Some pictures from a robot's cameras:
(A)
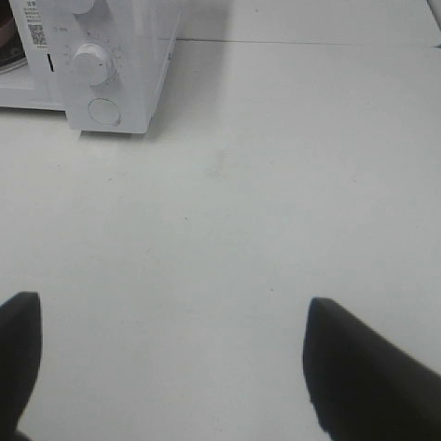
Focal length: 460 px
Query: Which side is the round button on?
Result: left
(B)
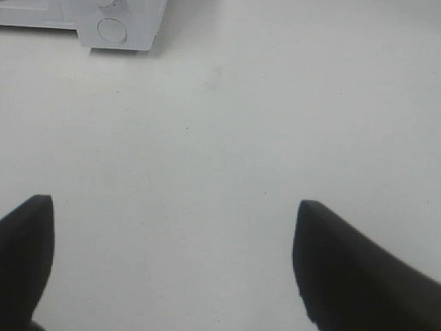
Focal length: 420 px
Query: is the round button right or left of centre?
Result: left
